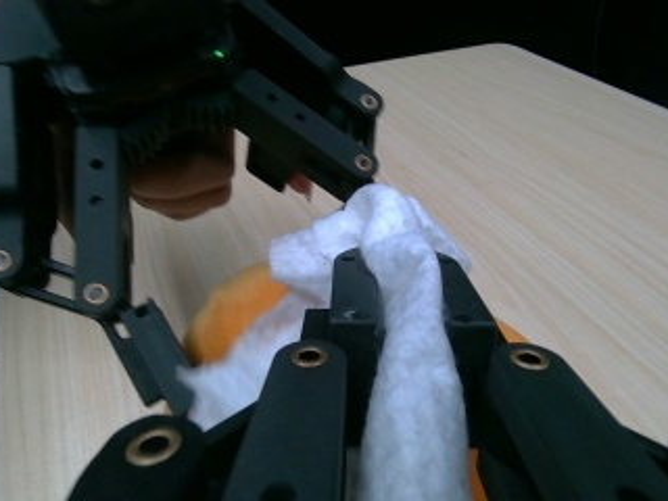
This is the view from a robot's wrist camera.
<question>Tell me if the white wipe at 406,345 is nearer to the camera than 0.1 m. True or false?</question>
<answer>true</answer>
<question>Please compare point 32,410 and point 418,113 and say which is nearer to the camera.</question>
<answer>point 32,410</answer>
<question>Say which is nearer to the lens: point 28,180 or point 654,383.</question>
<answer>point 28,180</answer>
